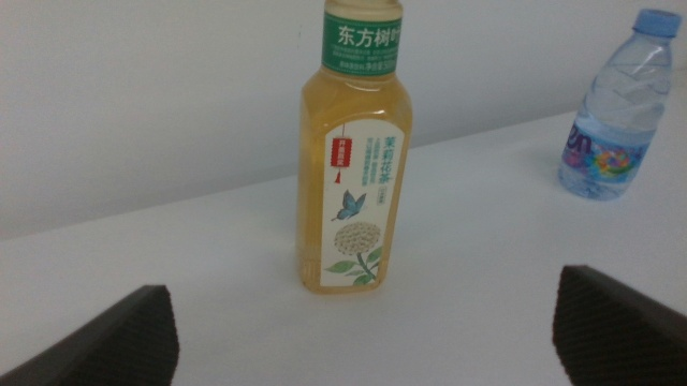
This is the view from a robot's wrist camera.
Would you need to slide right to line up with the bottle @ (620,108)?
Yes
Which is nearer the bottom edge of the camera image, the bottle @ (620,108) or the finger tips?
The finger tips
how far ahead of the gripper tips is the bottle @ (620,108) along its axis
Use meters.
Approximately 0.312 m
